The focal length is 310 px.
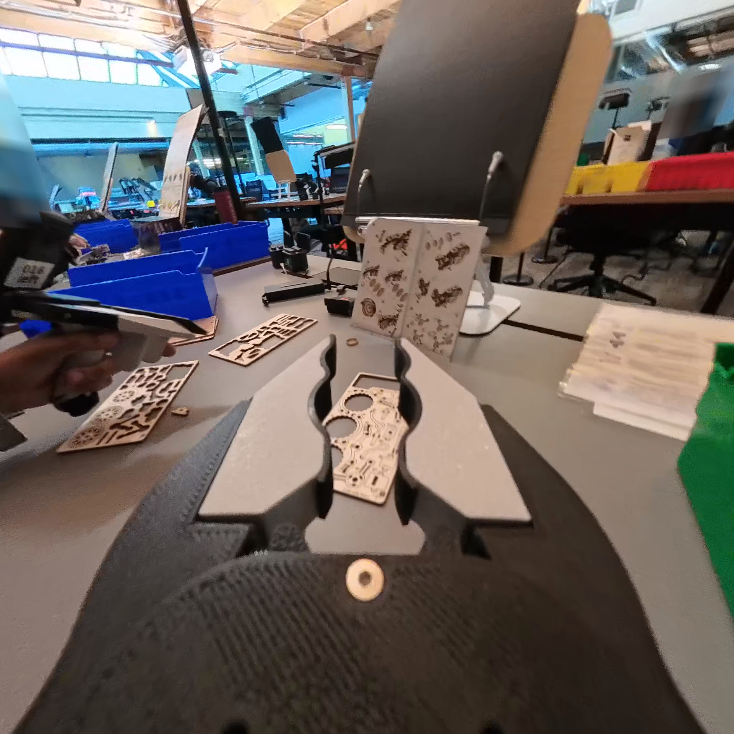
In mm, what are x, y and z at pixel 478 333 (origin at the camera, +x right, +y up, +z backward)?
(164, 49, -452)

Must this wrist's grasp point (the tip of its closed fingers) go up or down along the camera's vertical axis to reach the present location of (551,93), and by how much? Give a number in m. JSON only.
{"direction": "up", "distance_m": 0.272}

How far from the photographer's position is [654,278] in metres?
2.49

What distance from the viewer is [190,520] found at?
2.44 inches

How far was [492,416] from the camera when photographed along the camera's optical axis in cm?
8.9

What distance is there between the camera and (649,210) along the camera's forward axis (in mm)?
1329

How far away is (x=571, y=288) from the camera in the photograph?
2.12m

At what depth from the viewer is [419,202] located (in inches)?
16.73

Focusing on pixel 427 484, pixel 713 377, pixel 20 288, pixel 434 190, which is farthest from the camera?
pixel 434 190

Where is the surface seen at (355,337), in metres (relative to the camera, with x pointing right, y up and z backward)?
(-0.018, 0.047, -0.487)

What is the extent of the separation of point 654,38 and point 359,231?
6769 millimetres

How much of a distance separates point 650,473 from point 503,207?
29.8 centimetres

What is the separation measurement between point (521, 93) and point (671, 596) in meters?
0.46

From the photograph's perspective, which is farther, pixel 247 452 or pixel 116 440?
pixel 116 440

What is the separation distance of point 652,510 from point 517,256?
371.5cm

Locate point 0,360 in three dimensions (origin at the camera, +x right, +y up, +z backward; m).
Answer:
(-0.339, 0.006, -0.285)

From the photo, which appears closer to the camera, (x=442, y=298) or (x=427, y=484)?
(x=427, y=484)

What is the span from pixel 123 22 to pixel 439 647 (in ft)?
23.83

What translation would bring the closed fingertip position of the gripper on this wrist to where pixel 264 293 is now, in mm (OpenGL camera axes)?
(-242, 159, -574)

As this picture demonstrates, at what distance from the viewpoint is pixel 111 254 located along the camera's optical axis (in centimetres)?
138.3

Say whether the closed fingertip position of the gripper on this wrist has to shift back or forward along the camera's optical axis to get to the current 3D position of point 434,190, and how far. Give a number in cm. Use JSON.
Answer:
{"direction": "forward", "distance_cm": 25.8}

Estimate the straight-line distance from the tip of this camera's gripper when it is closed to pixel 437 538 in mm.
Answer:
105

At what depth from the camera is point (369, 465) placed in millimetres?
269

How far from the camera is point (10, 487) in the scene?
28.8cm

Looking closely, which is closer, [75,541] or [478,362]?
[75,541]

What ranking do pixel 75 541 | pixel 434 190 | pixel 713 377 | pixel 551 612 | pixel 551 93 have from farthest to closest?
pixel 434 190
pixel 551 93
pixel 75 541
pixel 713 377
pixel 551 612

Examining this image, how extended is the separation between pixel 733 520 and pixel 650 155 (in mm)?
2078
